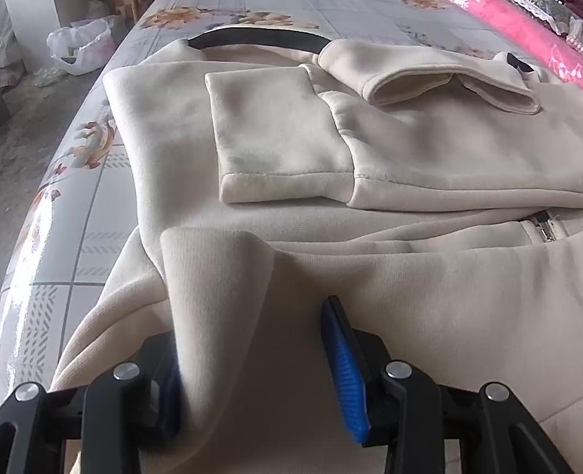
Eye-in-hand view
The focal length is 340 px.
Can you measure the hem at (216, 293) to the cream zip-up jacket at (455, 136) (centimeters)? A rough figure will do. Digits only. 19
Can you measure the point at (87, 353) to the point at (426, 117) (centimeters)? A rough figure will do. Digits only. 24
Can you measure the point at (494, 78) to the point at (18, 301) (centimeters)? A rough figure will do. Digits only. 36
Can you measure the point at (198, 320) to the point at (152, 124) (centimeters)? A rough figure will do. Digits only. 13
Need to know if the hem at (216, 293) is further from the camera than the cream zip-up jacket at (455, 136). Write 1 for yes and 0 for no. 0
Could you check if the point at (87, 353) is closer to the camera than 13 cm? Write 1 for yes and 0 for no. 1
